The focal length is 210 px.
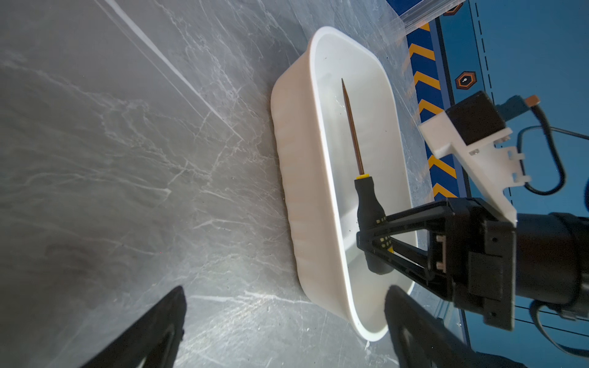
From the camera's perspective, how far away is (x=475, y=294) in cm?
14.0

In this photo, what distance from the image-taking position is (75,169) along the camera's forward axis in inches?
4.17

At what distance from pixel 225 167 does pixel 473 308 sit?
8.11 inches

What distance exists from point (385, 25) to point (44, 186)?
0.626m

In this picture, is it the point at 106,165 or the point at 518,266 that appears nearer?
the point at 106,165

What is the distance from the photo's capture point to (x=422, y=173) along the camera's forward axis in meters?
0.541

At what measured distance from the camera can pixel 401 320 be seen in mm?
85

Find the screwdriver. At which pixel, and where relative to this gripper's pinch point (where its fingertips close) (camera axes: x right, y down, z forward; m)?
[367, 197], offset (0.081, -0.035, 0.119)

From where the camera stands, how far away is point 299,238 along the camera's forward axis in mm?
186

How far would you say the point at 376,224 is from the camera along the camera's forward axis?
20.8 centimetres

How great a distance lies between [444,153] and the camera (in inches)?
6.71

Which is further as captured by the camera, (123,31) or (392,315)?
(123,31)

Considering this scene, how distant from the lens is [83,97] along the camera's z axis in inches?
4.39

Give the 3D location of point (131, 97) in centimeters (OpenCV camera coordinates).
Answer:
(-9.7, -4.8, 12.6)

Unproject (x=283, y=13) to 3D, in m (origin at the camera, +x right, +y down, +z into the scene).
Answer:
(-0.007, -0.180, 0.236)

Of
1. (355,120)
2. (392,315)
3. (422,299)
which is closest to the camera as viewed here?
(392,315)

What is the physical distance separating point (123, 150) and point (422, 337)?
0.547 ft

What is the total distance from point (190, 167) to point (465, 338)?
37.70 inches
